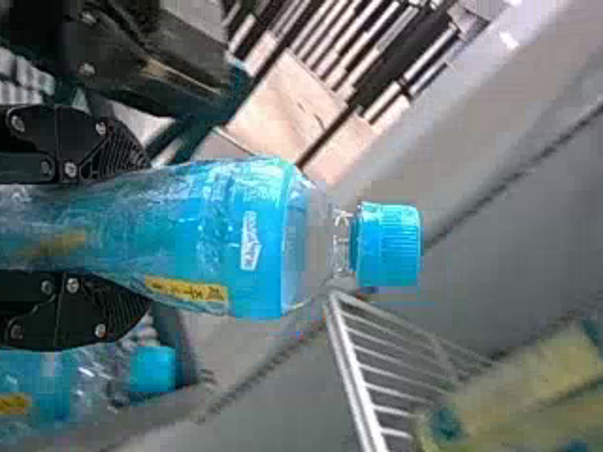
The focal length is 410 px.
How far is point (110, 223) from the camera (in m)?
0.143
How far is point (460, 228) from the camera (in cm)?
35.6
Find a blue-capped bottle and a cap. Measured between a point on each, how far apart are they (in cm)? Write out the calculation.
Blue-capped bottle: at (221, 236), depth ≈ 12.8 cm
Cap: at (385, 234), depth ≈ 14.0 cm
Offset across the image ≈ 5.4 cm
Depth offset = 14.0 - 12.8 = 1.2 cm
Distance = √(offset across the image² + depth offset²) = √(5.4² + 1.2²) = 5.5 cm
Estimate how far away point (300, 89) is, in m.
2.271
